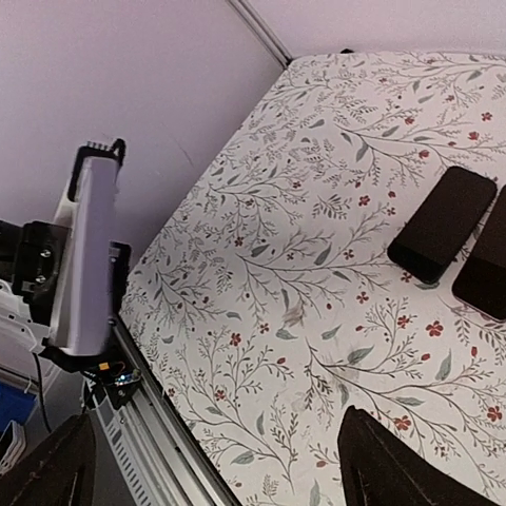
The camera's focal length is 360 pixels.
Question: Where does the floral table cover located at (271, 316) sit, left or right, with respect to the gripper?
Answer: right

Question: The phone located at (424, 248), relative to the gripper: left side or right side?
Answer: right

Question: Robot, how far forward along the gripper's pointing direction is the floral table cover from your fingertips? A rough figure will do.
Answer: 0.31 metres

